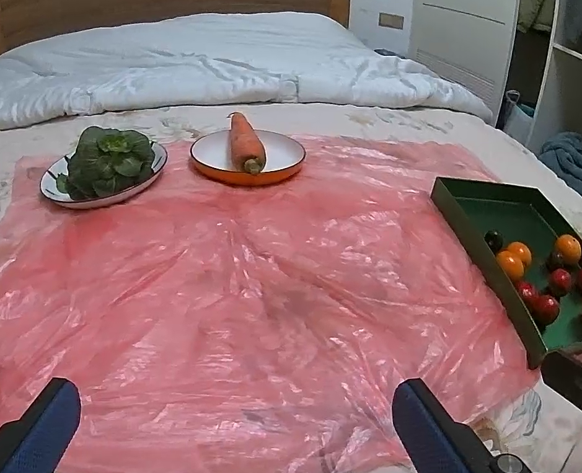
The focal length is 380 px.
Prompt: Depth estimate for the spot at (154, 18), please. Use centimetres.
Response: 148.7 cm.

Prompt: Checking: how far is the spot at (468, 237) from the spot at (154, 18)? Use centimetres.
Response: 168.4 cm.

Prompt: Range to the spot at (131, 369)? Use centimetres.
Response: 26.3 cm.

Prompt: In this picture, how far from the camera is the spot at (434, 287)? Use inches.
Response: 14.5 in.

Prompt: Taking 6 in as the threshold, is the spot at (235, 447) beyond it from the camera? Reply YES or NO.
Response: YES.

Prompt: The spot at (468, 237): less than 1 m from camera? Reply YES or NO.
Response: YES.

